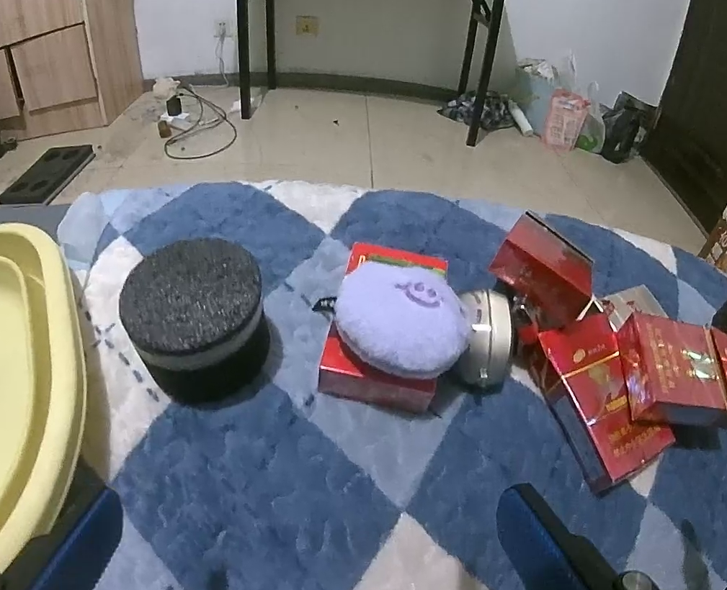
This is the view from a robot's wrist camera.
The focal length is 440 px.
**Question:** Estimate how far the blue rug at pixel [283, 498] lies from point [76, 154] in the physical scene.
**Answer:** ~148.8 cm

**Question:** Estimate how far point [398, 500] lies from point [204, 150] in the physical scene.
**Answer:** ~135.5 cm

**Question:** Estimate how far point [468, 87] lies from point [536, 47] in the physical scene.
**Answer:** ~36.5 cm

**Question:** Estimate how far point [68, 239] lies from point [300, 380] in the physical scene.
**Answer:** ~18.2 cm

